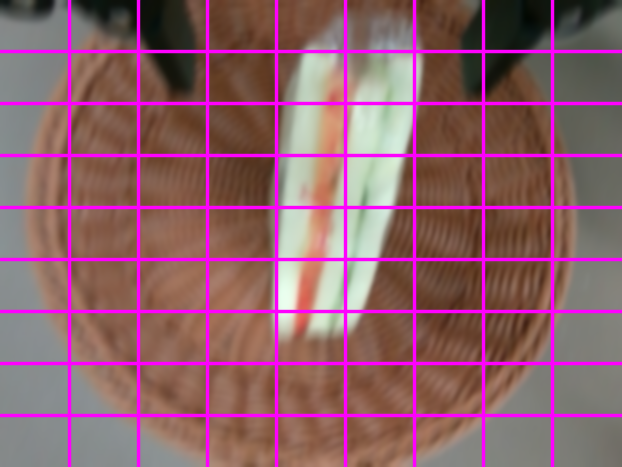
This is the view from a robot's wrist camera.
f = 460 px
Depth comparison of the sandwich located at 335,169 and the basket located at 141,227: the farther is the basket.
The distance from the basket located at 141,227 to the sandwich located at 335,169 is 5.3 inches.
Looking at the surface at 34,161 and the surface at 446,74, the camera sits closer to the surface at 34,161.
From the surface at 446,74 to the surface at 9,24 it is 11.5 inches.
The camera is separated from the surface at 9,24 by 11.7 inches.
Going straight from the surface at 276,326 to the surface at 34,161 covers 5.9 inches.
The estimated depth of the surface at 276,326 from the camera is 9.4 inches.
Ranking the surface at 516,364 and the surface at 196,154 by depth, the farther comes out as the surface at 196,154.
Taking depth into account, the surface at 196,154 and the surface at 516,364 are 8.5 inches apart.
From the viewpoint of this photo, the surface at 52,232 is 8.5 inches away.
